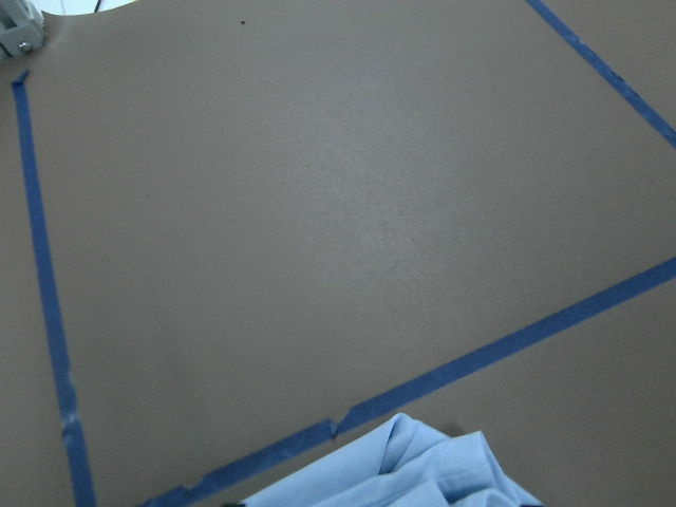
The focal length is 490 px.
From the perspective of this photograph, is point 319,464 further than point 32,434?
No

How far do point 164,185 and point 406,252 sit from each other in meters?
0.169

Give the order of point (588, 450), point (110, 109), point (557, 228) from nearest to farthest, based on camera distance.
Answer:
point (588, 450) < point (557, 228) < point (110, 109)

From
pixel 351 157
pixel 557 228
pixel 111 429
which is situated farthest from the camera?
pixel 351 157

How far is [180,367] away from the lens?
0.881 ft

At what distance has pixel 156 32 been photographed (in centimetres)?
40.8

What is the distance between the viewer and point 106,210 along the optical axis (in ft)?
1.063

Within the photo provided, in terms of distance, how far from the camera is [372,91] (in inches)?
13.97

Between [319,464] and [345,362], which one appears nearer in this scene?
[319,464]

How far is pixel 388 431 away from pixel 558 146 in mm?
211

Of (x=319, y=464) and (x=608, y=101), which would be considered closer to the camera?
(x=319, y=464)

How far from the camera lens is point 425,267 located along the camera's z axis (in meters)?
0.284

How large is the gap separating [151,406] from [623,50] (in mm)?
392

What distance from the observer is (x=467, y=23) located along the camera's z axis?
14.96 inches

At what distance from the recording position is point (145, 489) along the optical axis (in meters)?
0.240

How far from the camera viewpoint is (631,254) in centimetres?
27.7

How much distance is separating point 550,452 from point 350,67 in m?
0.287

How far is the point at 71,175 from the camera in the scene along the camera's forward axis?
34.1 centimetres

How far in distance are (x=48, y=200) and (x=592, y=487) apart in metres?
0.363

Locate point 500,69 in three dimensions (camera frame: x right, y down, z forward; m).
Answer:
(0.116, -0.132, 0.354)

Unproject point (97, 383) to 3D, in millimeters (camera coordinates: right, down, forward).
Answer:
(-133, 73, 268)

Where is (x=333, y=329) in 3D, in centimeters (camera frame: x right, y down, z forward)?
(-0.3, 4.3, 27.1)

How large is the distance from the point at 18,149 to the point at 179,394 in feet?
0.769
